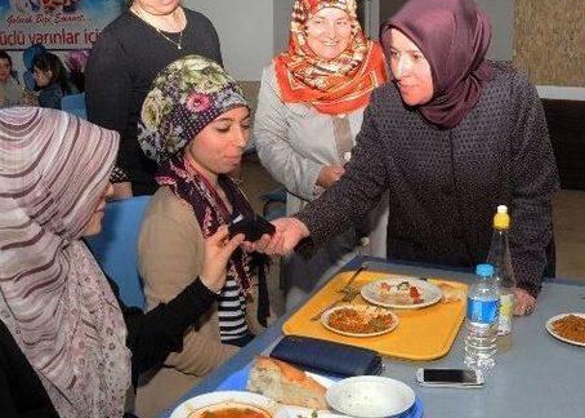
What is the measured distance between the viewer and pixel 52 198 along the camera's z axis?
4.62 ft

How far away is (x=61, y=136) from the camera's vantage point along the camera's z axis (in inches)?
55.5

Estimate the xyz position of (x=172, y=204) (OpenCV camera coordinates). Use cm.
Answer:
(-30, -1, 184)

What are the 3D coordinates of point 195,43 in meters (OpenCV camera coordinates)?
(-0.35, -0.60, 2.68)

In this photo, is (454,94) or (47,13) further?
(47,13)

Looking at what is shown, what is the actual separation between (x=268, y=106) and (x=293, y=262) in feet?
1.86

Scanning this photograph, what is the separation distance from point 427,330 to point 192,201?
2.15 ft

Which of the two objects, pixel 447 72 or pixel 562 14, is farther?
pixel 562 14

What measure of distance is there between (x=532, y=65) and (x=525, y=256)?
16.3ft

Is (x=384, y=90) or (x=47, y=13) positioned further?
(x=47, y=13)

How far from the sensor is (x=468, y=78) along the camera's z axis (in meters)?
1.87

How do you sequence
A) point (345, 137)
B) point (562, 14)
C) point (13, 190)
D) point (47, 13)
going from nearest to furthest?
point (13, 190) → point (345, 137) → point (562, 14) → point (47, 13)

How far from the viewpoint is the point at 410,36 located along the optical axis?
1787mm

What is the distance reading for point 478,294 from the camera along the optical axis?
1.53 metres

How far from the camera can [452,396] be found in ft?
4.53

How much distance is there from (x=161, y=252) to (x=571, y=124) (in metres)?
5.46

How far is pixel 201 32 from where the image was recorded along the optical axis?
2735 mm

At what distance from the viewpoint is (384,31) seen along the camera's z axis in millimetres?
1885

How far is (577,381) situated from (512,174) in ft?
1.96

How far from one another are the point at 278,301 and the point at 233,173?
1.63m

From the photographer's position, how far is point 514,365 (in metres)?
1.50

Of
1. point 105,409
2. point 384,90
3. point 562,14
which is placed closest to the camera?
point 105,409

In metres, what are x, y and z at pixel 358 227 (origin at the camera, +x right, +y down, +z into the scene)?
(0.23, 0.06, 2.64)
